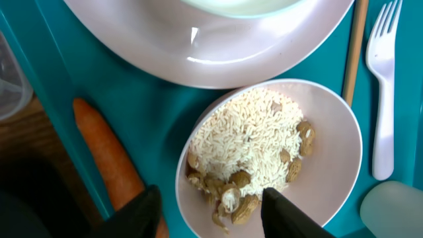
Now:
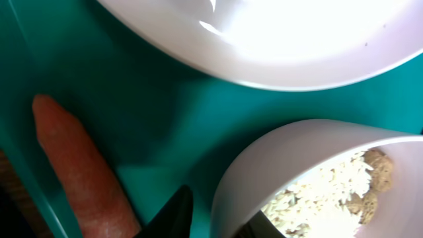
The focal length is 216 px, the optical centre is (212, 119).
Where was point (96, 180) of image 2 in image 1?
[113, 149]
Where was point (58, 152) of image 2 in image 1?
[89, 132]
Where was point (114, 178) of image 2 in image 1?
[124, 150]
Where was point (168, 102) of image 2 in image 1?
[155, 96]
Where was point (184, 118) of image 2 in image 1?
[167, 107]
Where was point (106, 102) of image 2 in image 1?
[115, 100]
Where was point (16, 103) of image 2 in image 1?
[62, 104]
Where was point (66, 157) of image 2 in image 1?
[93, 134]
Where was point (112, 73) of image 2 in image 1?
[117, 81]
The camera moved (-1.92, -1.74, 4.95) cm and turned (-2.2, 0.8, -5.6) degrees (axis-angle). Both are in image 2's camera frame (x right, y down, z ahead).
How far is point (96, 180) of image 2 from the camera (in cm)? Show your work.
Match in image 1: (113, 149)
Lens distortion: small
Corrected for the turn = (113, 149) rotated by (2.2, -0.8, 5.6) degrees = (108, 131)
Shift in y = 131 - 180 = -49 px
Pixels from centre = 131 - 119 = 12 px
Depth = (focal length · move down - pixels from centre · move ahead) / shift = (216 · (-1.74) - 12 · 4.95) / (-49) = (-375.84 - 59.4) / (-49) = -435.24 / (-49) = 8.9 cm
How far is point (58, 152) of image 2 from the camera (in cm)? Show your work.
Match in image 1: (89, 132)
Lens distortion: small
Corrected for the turn = (89, 132) rotated by (2.2, -0.8, 5.6) degrees = (85, 111)
Shift in y = 111 - 152 = -41 px
Pixels from centre = 111 - 119 = -8 px
Depth = (focal length · move down - pixels from centre · move ahead) / shift = (216 · (-1.74) - (-8) · 4.95) / (-41) = (-375.84 - (-39.6)) / (-41) = -336.24 / (-41) = 8.2 cm
